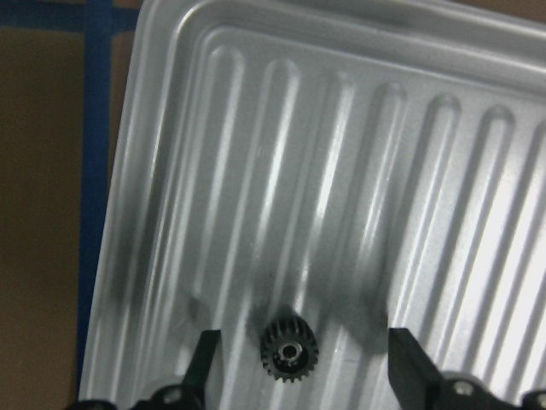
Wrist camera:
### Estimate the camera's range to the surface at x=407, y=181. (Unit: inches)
Maybe 5.8 inches.

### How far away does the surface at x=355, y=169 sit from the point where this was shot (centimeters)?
14.7 centimeters.

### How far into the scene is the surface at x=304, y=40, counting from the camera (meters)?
About 0.141 meters.

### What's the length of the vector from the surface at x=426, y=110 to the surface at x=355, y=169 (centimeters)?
roughly 3.3 centimeters

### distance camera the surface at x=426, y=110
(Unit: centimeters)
I'd estimate 14.4 centimeters.

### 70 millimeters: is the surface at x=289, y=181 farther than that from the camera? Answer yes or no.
Yes.

